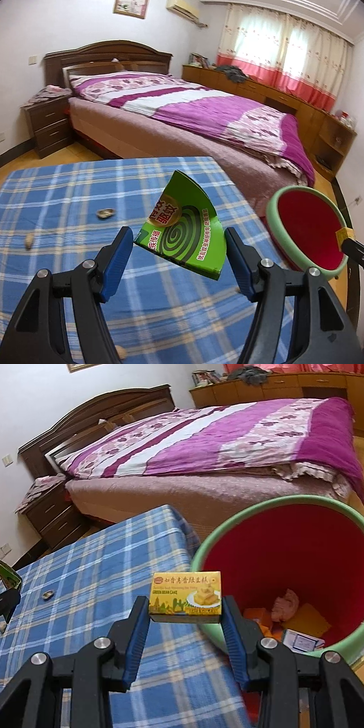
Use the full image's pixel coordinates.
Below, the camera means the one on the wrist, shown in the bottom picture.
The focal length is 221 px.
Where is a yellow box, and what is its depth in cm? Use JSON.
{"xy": [186, 593], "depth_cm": 11.7}
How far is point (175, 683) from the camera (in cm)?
19.2
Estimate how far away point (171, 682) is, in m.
0.194
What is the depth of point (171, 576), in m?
0.125
